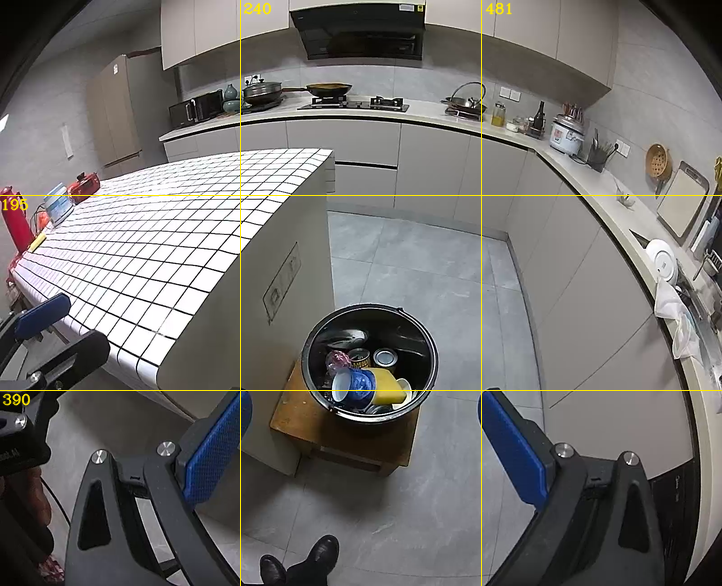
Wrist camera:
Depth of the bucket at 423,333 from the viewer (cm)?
Estimated at 51.6cm.
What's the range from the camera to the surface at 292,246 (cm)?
60.9cm or so.
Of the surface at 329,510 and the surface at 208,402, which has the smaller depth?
Looks like the surface at 208,402.
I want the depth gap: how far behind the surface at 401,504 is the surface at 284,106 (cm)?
Just about 82.0cm.
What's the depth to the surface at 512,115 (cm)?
Depth: 154.3cm.
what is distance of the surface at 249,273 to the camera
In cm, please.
Its depth is about 42.3cm.
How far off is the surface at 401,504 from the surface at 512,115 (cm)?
Looks like 259.4cm.
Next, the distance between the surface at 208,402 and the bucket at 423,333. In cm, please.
About 39.4cm.
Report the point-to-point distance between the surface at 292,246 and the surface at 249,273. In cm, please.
Roughly 20.6cm.
